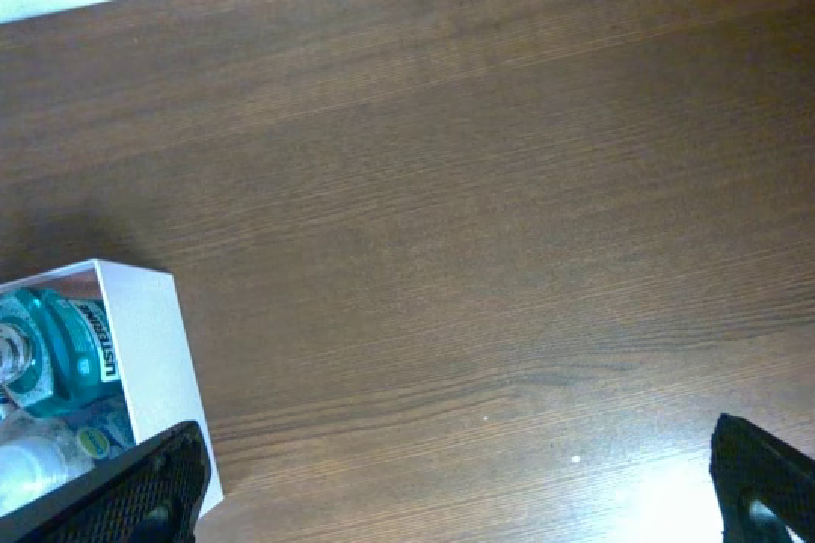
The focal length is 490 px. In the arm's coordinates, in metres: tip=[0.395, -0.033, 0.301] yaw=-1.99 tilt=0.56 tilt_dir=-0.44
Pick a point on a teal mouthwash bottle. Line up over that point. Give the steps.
Teal mouthwash bottle: pixel (39, 352)
Where the gripper would land: (440, 362)
Gap right in the picture ≈ -0.228 m
Gap up in the picture ≈ 0.011 m
Picture right, in the arm's axes = (cos(yaw), sin(yaw)) = (cos(-1.99), sin(-1.99)) = (-0.407, -0.913)
Picture up, in the arm's axes = (-sin(yaw), cos(yaw)) = (0.913, -0.407)
Move = gap right × picture right + gap up × picture up = -0.228 × (-0.407, -0.913) + 0.011 × (0.913, -0.407) = (0.103, 0.204) m
Goal = tip + move = (0.395, -0.033) + (0.103, 0.204) = (0.498, 0.171) m
Distance to move = √(0.103² + 0.204²) = 0.229 m
Lined up before the move (within 0.02 m)? 0.229 ≥ 0.02, so no
